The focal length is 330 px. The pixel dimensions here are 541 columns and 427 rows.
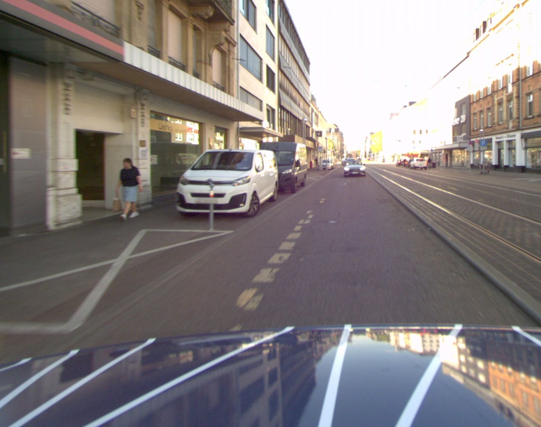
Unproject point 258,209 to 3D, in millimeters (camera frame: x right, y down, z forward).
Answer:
(-290, -164, 11472)

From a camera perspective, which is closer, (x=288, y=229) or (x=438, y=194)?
(x=288, y=229)

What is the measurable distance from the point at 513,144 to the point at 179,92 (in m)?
33.5

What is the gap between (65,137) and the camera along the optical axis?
27.7 feet

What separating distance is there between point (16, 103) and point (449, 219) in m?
9.48

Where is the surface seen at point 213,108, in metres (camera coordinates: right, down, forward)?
(-2.14, -4.13, 13.23)

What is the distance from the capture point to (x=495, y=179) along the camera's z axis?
22.0 m

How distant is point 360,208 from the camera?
10546 mm

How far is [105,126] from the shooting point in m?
10.0

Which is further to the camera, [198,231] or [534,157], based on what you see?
[534,157]

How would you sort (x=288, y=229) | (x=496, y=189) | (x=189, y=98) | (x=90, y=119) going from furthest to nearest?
(x=496, y=189) → (x=189, y=98) → (x=90, y=119) → (x=288, y=229)

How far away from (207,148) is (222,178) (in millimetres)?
7068

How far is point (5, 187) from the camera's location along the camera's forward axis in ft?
24.1

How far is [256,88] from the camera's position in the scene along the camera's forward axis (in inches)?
885

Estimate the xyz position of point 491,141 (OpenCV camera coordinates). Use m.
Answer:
(25.50, -7.95, 32.56)

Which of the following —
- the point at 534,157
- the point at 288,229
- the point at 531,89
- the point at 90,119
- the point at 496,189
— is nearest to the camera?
the point at 288,229

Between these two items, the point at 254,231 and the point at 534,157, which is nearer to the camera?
the point at 254,231

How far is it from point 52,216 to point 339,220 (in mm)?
6364

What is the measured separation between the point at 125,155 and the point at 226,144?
7.67 metres

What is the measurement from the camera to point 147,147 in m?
11.5

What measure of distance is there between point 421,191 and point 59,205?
41.1ft

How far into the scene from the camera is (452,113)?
45.7 metres

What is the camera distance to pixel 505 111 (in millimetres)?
28483
